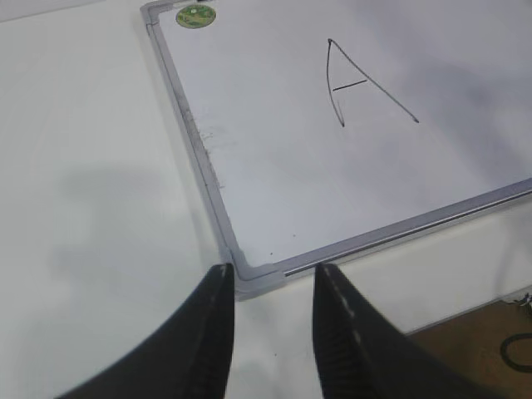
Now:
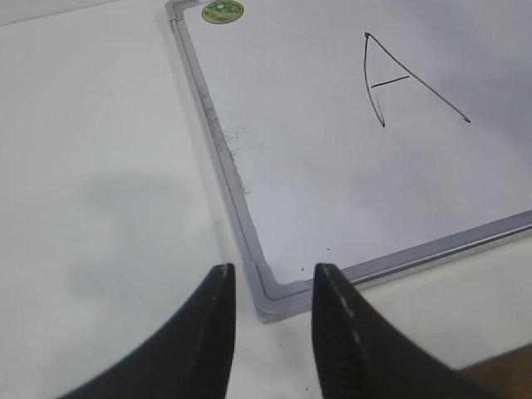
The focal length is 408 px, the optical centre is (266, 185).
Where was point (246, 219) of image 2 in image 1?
[221, 211]
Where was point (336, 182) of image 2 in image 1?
[301, 176]
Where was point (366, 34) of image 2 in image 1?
[329, 40]
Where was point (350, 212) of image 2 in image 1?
[313, 202]
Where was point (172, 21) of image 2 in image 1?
[148, 25]
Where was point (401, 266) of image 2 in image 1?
[357, 248]
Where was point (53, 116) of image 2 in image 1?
[35, 116]
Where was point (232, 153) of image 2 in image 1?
[207, 151]
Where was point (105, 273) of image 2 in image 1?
[91, 262]
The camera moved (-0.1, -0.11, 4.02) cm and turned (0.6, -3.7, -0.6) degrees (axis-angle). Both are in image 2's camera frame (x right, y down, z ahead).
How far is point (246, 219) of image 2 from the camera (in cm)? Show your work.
Match in image 1: (221, 211)
Lens distortion: small
With the camera's turn undone = (221, 211) rotated by (-0.6, 3.7, 0.6) degrees = (247, 215)
Parallax in y = 215 - 219 = -4 px, too small to triangulate
Depth by eye ≈ 35.1 cm
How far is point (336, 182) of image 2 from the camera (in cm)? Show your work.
Match in image 1: (301, 176)
Lens distortion: small
With the camera's turn undone = (301, 176) rotated by (-0.6, 3.7, 0.6) degrees = (328, 181)
Parallax in x = 328 - 336 = -8 px, too small to triangulate
Depth by eye ≈ 36.8 cm
